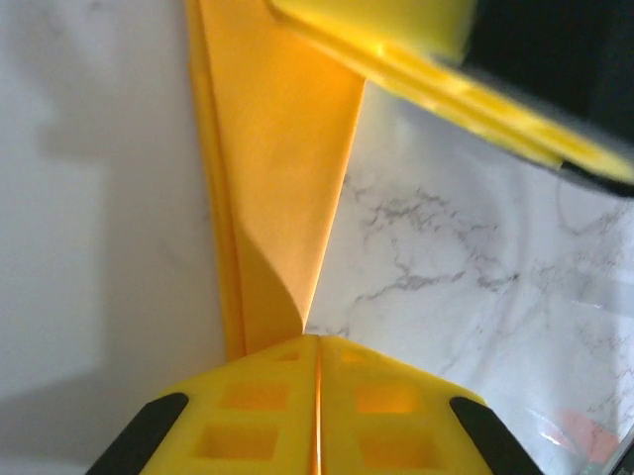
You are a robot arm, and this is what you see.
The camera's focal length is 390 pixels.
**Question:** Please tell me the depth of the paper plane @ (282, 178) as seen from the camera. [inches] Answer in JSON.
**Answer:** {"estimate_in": 3.1}

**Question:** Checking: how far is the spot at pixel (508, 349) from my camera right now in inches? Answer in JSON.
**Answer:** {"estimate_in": 6.3}

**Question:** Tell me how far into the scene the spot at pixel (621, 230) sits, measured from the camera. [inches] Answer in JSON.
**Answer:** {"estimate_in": 8.5}

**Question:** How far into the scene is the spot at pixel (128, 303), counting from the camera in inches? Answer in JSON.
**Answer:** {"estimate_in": 2.6}

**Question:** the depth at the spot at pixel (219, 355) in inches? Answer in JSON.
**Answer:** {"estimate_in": 3.1}

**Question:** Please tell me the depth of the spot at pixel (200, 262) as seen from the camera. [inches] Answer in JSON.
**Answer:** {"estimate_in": 2.9}

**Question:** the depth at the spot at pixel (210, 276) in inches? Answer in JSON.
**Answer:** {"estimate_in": 2.9}

